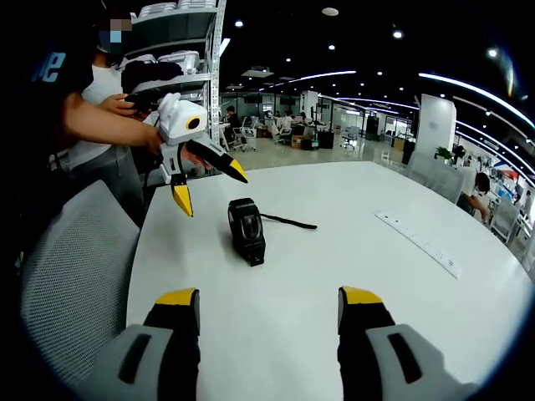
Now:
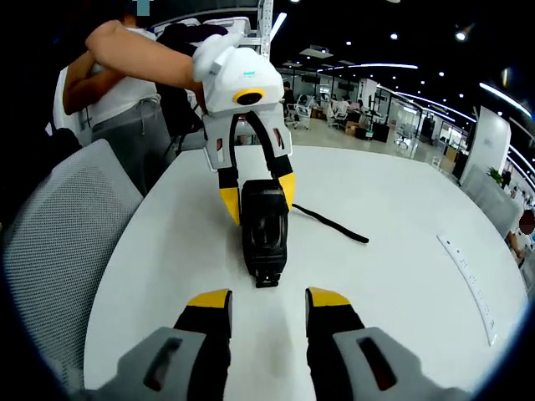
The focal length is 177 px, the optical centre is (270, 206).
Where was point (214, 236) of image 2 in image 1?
[211, 243]
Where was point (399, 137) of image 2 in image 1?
[345, 140]
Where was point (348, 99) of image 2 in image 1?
[291, 114]
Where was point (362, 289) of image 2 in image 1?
[318, 255]
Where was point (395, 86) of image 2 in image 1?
[336, 92]
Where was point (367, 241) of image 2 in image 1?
[316, 227]
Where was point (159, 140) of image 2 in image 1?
[132, 180]
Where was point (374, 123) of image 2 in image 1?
[319, 132]
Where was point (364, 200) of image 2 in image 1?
[309, 201]
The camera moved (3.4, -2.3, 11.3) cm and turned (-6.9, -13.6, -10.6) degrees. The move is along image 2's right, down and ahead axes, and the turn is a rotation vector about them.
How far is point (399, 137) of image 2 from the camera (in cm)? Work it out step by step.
In image 1: (345, 140)
Lens distortion: too large to triangulate
Estimated depth ≈ 407.7 cm
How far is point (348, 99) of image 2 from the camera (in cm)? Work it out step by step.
In image 1: (291, 114)
Lens distortion: too large to triangulate
Estimated depth ≈ 482.1 cm
